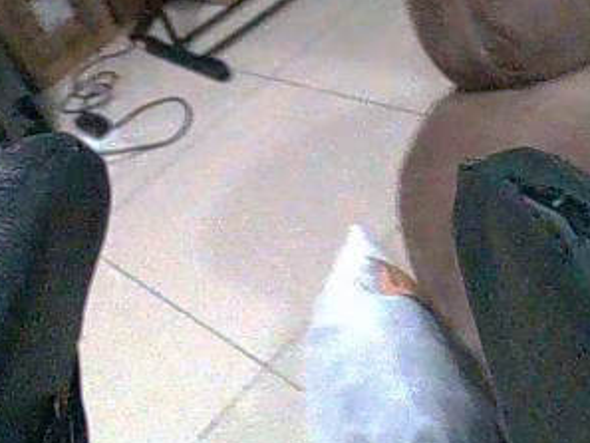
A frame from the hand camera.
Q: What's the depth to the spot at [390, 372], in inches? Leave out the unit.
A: 25.8
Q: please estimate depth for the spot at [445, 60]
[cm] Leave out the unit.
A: 84.0
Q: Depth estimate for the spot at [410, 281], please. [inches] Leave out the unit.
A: 29.5
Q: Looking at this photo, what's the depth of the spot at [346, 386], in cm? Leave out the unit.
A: 68.1
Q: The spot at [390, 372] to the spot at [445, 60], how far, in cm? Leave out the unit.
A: 34.7
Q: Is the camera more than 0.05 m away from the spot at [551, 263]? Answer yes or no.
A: yes
